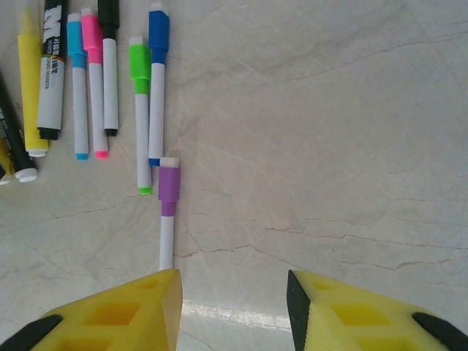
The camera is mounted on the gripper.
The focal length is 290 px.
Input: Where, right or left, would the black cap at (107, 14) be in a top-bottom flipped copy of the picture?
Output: left
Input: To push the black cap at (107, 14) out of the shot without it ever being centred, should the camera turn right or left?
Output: right
